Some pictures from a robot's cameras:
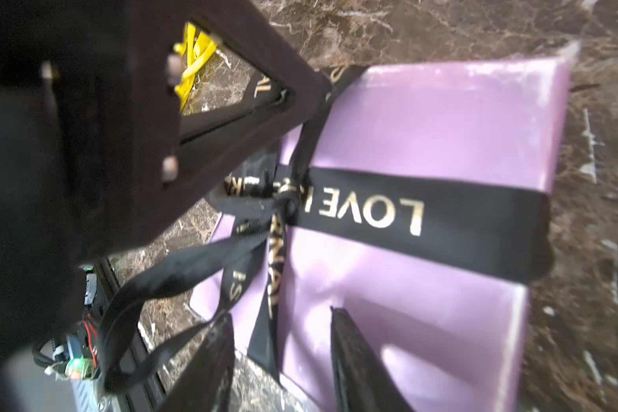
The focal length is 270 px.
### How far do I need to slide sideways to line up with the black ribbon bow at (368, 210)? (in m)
Right by 0.032 m.

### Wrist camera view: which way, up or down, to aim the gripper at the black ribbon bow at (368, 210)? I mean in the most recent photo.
Up.

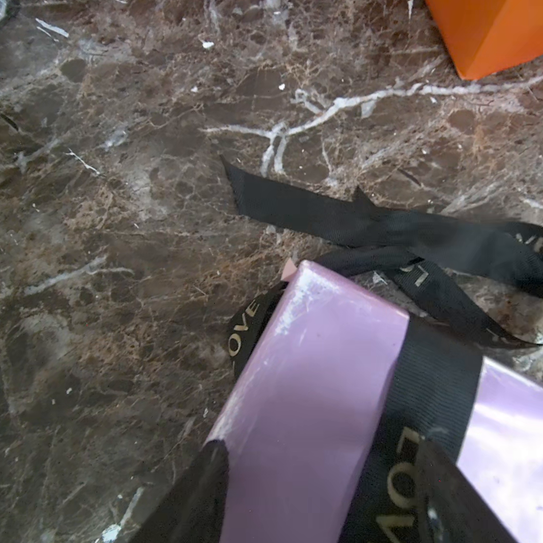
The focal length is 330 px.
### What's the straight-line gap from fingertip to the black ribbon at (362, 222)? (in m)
0.126 m.

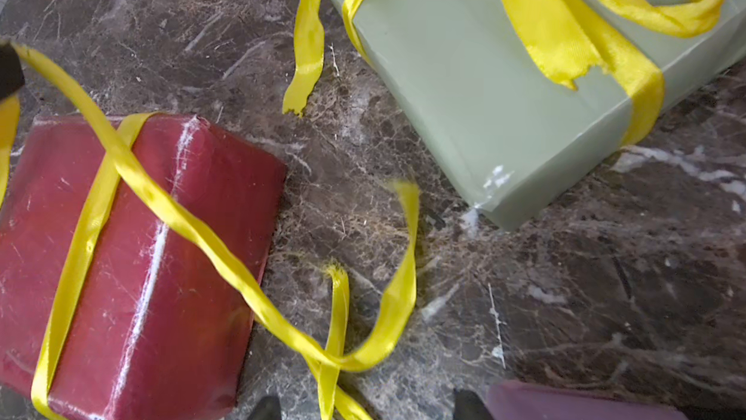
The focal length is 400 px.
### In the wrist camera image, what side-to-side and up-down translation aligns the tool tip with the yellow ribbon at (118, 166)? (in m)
Left by 0.109 m; up by 0.016 m.

